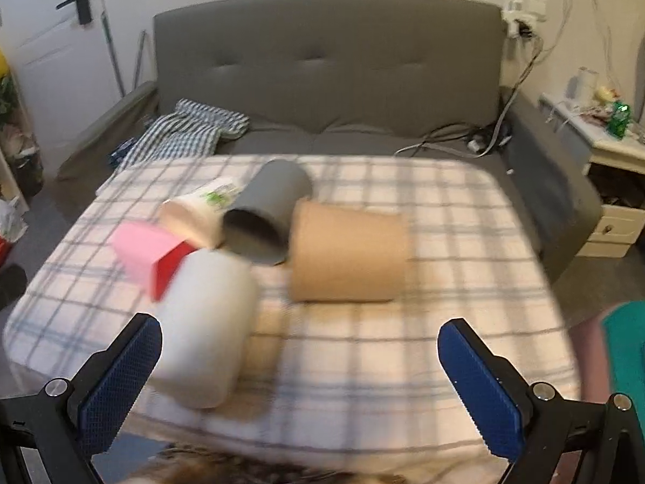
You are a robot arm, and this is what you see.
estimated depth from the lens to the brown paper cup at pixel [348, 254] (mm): 237
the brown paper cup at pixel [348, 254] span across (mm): 89
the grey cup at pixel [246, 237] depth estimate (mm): 340
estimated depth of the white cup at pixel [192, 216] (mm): 299
